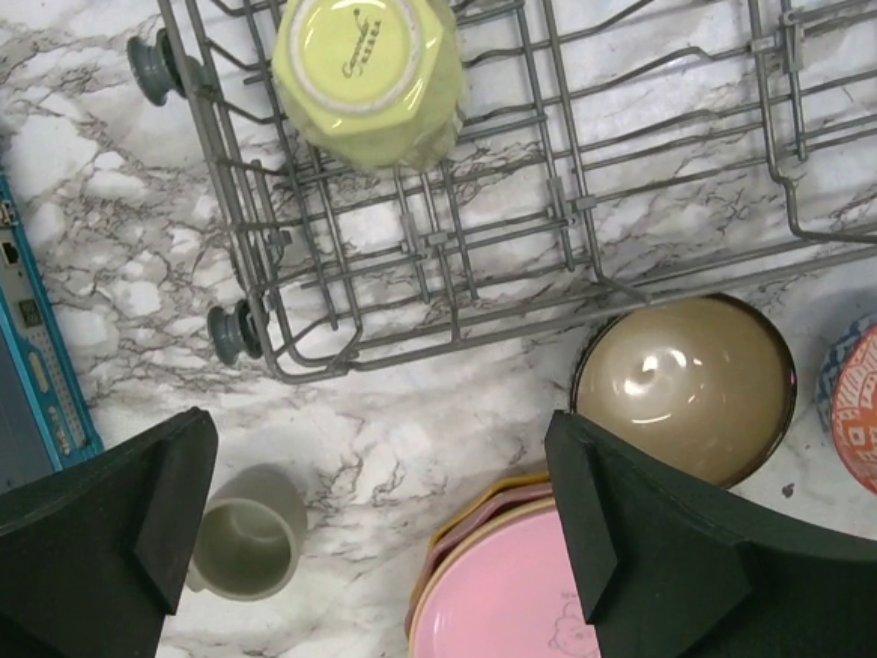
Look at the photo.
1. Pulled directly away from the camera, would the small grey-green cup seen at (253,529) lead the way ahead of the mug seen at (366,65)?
Yes.
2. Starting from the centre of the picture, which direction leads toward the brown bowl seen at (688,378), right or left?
Right.
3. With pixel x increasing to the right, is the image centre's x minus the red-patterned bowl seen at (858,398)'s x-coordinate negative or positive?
Negative.
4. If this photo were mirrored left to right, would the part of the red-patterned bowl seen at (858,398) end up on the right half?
No.
